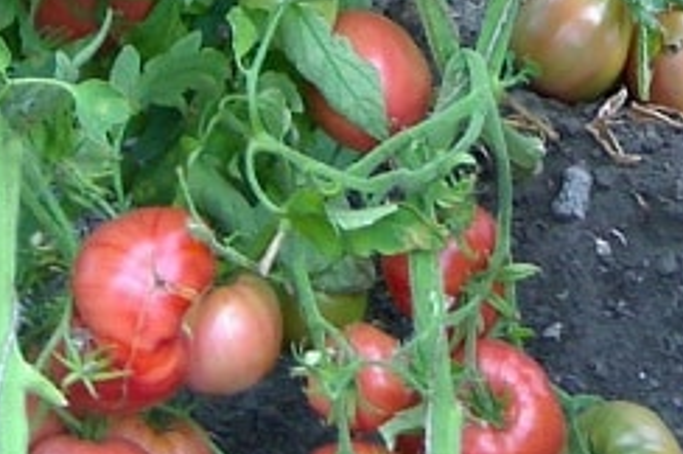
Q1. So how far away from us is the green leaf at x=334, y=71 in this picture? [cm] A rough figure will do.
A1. About 122cm.

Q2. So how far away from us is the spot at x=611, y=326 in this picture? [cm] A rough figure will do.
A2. About 153cm.

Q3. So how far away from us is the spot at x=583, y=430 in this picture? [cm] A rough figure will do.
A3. About 138cm.

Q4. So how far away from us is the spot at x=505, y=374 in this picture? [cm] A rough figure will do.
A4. About 133cm.

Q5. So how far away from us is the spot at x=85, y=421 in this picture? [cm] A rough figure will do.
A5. About 131cm.

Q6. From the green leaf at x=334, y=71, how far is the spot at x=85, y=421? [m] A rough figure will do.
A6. About 0.21m.

